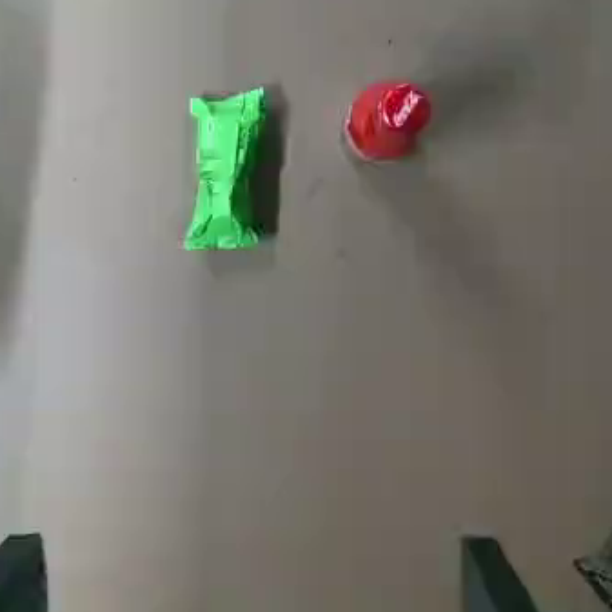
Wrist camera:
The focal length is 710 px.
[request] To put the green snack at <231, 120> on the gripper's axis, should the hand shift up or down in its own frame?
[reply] up
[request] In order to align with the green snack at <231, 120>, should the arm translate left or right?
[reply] left
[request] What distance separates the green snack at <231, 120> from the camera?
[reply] 545 millimetres
